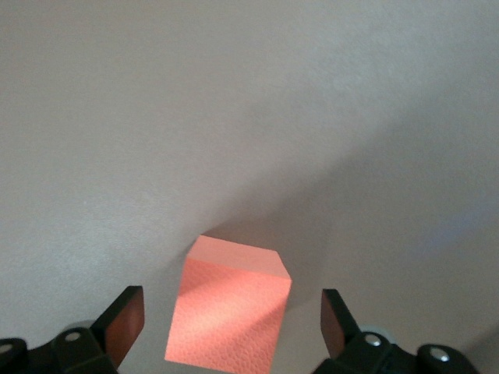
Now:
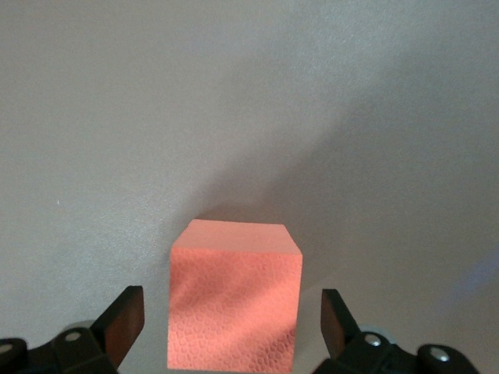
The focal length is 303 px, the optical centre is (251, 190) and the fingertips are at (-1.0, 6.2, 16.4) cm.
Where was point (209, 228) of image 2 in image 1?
[214, 245]
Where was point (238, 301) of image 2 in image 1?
[233, 310]
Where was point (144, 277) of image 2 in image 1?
[148, 279]
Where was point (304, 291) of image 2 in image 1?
[288, 311]
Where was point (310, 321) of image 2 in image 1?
[289, 336]
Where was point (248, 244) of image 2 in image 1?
[247, 263]
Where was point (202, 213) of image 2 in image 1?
[208, 230]
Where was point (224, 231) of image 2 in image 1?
[226, 249]
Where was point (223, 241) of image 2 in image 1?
[226, 259]
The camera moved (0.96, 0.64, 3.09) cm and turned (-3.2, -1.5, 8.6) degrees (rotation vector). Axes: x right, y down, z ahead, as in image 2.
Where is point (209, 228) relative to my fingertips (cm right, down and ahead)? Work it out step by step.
Same point in image 1: (214, 245)
Lens distortion: small
Corrected for the turn = (214, 245) rotated by (3.2, 1.5, -8.6) degrees = (230, 232)
Shift in x = 230 - 209 = 21 px
Pixels from centre = 230 - 251 = -21 px
Depth = (focal length · move right - pixels from centre · move ahead) / shift = (303 · 0.96 - (-21) · 3.09) / 21 = (290.88 - (-64.89)) / 21 = 355.77 / 21 = 16.9 cm
Right of the camera = (x - centre x) · depth / focal length = (209 - 251) · 16.9 / 303 = -2.3 cm
Down from the camera = (y - centre y) · depth / focal length = (228 - 190) · 16.9 / 303 = 2.1 cm
From the fingertips = (right, down, depth) - fingertips = (-2.3, 2.1, 16.9) - (-1.0, 6.2, 16.4) = (-1.3, -4.1, 0.5) cm
Would the fingertips close on that exact spot? no
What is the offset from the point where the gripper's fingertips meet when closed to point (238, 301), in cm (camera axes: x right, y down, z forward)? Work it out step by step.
Same point in image 1: (233, 310)
Lens distortion: small
Corrected for the turn = (233, 310) rotated by (3.2, 1.5, -8.6) degrees = (258, 292)
Shift in x = 258 - 238 = 20 px
Pixels from centre = 258 - 251 = 7 px
Depth = (focal length · move right - pixels from centre · move ahead) / shift = (303 · 0.96 - 7 · 3.09) / 20 = (290.88 - 21.63) / 20 = 269.25 / 20 = 13.5 cm
Right of the camera = (x - centre x) · depth / focal length = (238 - 251) · 13.5 / 303 = -0.6 cm
Down from the camera = (y - centre y) · depth / focal length = (301 - 190) · 13.5 / 303 = 4.9 cm
From the fingertips = (right, down, depth) - fingertips = (-0.6, 4.9, 13.5) - (-1.0, 6.2, 16.4) = (0.4, -1.3, -2.9) cm
Would the fingertips close on that exact spot? maybe
